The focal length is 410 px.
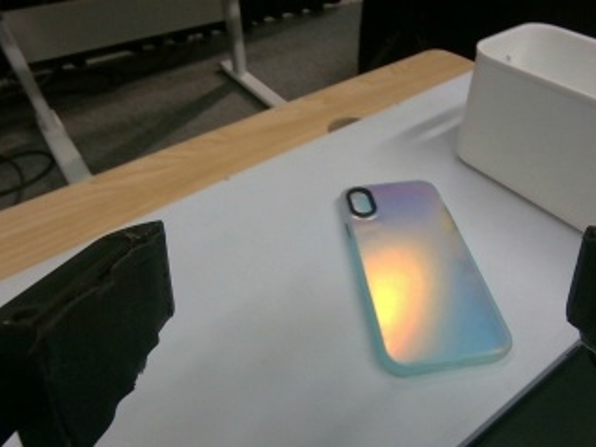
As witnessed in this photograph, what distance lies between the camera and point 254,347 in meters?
0.22

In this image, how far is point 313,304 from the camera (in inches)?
9.54

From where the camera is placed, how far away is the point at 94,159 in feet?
4.65

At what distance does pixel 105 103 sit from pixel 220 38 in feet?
2.44

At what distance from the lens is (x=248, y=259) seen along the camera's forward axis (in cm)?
26.7

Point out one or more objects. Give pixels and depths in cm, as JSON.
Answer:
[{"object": "iridescent phone case", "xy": [419, 274], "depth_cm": 24.8}]

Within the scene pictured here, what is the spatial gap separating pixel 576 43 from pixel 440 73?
0.704 ft

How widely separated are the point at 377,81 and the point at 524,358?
1.223 feet

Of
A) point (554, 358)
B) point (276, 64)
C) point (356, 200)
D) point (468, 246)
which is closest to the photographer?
point (554, 358)

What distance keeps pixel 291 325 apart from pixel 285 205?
10.1 centimetres

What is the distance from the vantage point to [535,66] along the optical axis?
1.068ft

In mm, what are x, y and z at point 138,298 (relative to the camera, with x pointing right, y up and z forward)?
(-29, -14, 77)

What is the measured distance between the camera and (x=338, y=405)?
0.20 m

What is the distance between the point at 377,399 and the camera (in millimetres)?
202

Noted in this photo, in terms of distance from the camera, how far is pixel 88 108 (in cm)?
163.6

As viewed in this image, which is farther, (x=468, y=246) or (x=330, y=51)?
(x=330, y=51)

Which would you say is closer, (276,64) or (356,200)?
(356,200)

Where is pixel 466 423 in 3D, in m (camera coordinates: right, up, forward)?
(0.083, -0.098, 0.191)
